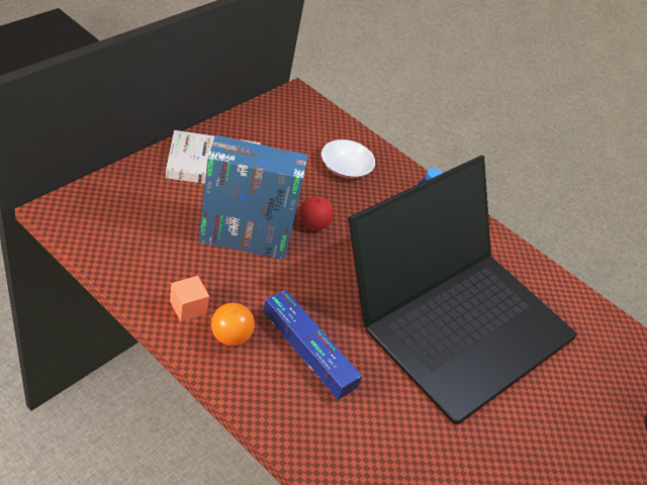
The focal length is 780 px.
How far from the camera would you say the box at 251,196 is in m? 1.32 metres
How far from the camera would you say the point at 156,288 is in m? 1.33 metres
I want to know how far the box at 251,196 is from the laptop at 448,293. I need it in m. 0.40 metres
